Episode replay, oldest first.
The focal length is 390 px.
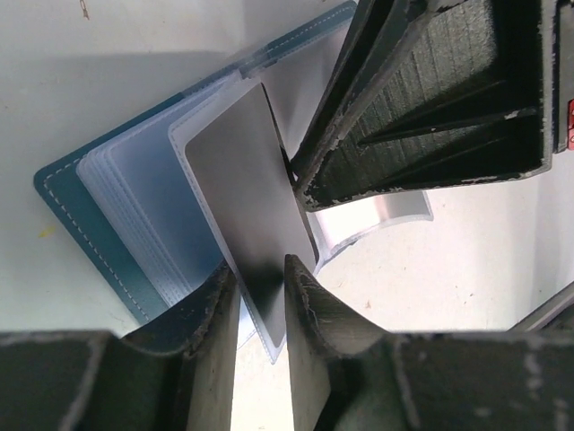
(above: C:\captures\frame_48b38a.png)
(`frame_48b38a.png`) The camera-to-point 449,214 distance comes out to 26.5 centimetres.
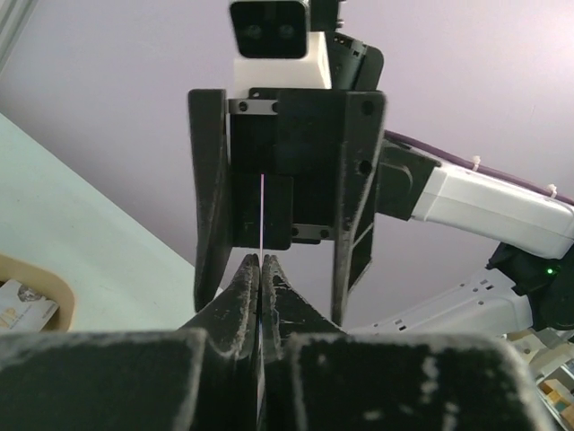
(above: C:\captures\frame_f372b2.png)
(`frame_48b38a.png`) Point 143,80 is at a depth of 13.3 centimetres.
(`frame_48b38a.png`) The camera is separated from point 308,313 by 8.8 centimetres.
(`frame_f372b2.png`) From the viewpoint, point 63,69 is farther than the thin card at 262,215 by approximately 44.7 centimetres.
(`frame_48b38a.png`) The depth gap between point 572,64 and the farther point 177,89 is 4.0 centimetres.
